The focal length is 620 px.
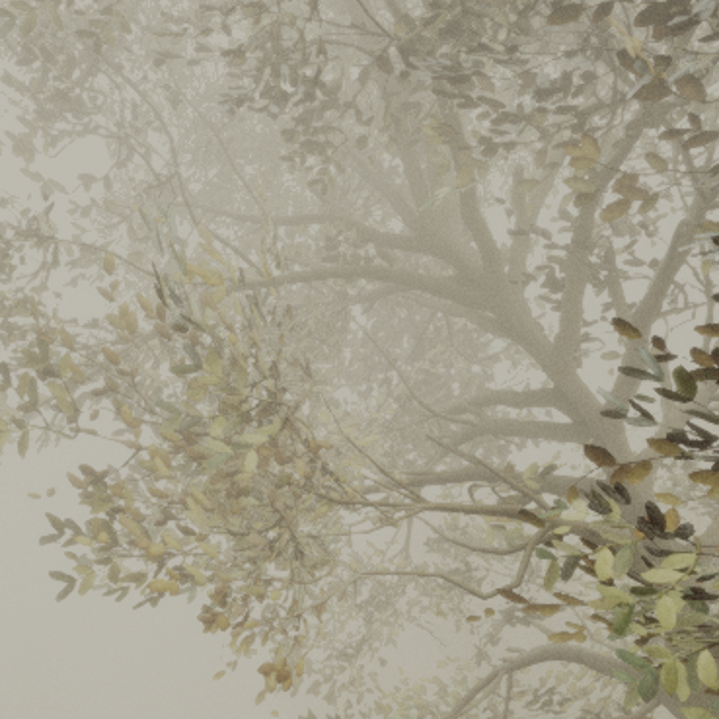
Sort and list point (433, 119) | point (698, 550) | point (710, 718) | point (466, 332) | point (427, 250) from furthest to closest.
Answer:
1. point (466, 332)
2. point (427, 250)
3. point (433, 119)
4. point (710, 718)
5. point (698, 550)

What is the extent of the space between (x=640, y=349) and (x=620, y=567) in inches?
40.5

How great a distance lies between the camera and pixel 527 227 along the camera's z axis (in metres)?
8.40

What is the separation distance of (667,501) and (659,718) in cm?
2331

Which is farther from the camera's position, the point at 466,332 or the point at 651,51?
the point at 466,332

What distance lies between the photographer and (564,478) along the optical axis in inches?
277

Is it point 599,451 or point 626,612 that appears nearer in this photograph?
point 626,612

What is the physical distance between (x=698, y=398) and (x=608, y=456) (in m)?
5.20

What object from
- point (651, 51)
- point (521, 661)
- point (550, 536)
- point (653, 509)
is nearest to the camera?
point (653, 509)

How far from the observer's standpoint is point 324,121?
10.8 m

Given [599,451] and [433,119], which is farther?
[433,119]

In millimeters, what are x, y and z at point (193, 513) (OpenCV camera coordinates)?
(-1180, 1113, 4236)

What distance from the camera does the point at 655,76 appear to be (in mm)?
4120

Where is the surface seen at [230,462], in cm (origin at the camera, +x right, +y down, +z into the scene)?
(-98, 81, 459)

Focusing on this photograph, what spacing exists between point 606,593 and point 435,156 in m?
4.83

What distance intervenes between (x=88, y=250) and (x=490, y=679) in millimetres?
7633

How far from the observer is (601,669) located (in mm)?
6916

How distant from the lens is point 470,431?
8.82m

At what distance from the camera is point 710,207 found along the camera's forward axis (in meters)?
6.44

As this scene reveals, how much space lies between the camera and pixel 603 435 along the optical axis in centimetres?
729

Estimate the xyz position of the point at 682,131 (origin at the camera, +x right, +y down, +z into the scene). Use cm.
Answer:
(212, -144, 456)

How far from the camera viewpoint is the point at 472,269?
8.38 meters

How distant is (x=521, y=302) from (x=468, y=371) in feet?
17.2
